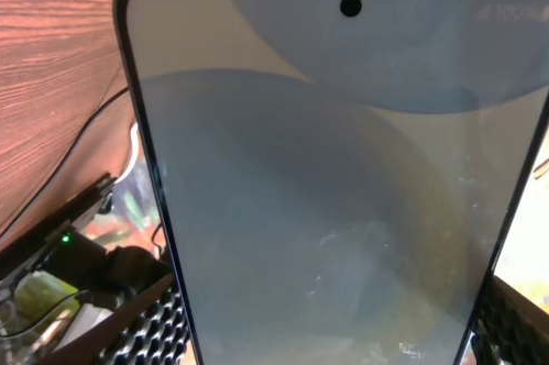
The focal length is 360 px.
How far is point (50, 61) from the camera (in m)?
0.276
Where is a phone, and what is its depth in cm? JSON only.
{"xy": [346, 90], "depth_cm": 6.4}
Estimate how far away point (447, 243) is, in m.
0.079
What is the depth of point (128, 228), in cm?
120.6
